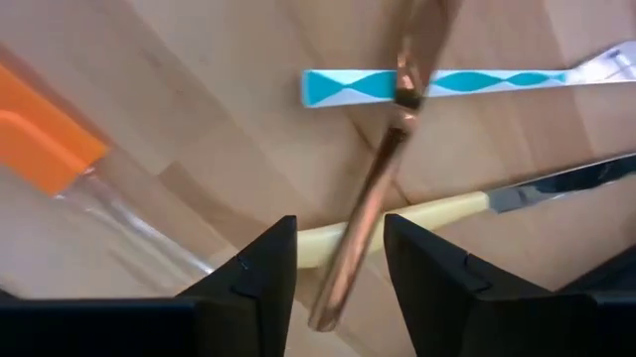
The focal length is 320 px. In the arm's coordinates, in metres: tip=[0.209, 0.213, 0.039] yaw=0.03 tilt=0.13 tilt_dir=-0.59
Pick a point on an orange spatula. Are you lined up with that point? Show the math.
Orange spatula: at (45, 144)
Going straight down, the gripper lands at: (329, 174)
Gap right in the image: about -0.112 m
Gap up in the image: about 0.021 m
Image right, in the arm's axes = (cos(yaw), sin(yaw)) = (cos(0.03), sin(0.03)) = (1.000, 0.030)
Image up, in the arm's axes = (-sin(yaw), cos(yaw)) = (-0.030, 1.000)
Move = gap right * image right + gap up * image up = -0.112 * (1.000, 0.030) + 0.021 * (-0.030, 1.000) = (-0.113, 0.018) m
Goal = tip + move = (0.209, 0.213) + (-0.113, 0.018) = (0.096, 0.231) m
Distance to move = sqrt((-0.113)^2 + 0.018^2) = 0.114 m
Lined up (within 0.02 m)? 0.114 >= 0.02, so no
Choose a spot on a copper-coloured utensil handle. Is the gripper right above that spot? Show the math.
Copper-coloured utensil handle: at (373, 207)
Going straight down, the gripper lands at: (329, 174)
Gap right in the image: about 0.020 m
Gap up in the image: about -0.015 m
Image right, in the arm's axes = (cos(yaw), sin(yaw)) = (cos(0.03), sin(0.03)) = (1.000, 0.030)
Image up, in the arm's axes = (-sin(yaw), cos(yaw)) = (-0.030, 1.000)
Move = gap right * image right + gap up * image up = 0.020 * (1.000, 0.030) + (-0.015) * (-0.030, 1.000) = (0.020, -0.014) m
Goal = tip + move = (0.209, 0.213) + (0.020, -0.014) = (0.229, 0.199) m
Distance to move = sqrt(0.020^2 + (-0.014)^2) = 0.024 m
Lined up (within 0.02 m)? 0.024 >= 0.02, so no
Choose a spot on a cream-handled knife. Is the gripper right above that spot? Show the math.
Cream-handled knife: at (436, 214)
Going straight down, the gripper lands at: (329, 174)
Gap right in the image: about 0.054 m
Gap up in the image: about -0.023 m
Image right, in the arm's axes = (cos(yaw), sin(yaw)) = (cos(0.03), sin(0.03)) = (1.000, 0.030)
Image up, in the arm's axes = (-sin(yaw), cos(yaw)) = (-0.030, 1.000)
Move = gap right * image right + gap up * image up = 0.054 * (1.000, 0.030) + (-0.023) * (-0.030, 1.000) = (0.055, -0.021) m
Goal = tip + move = (0.209, 0.213) + (0.055, -0.021) = (0.264, 0.192) m
Distance to move = sqrt(0.055^2 + (-0.021)^2) = 0.059 m
Lined up (within 0.02 m)? 0.059 >= 0.02, so no
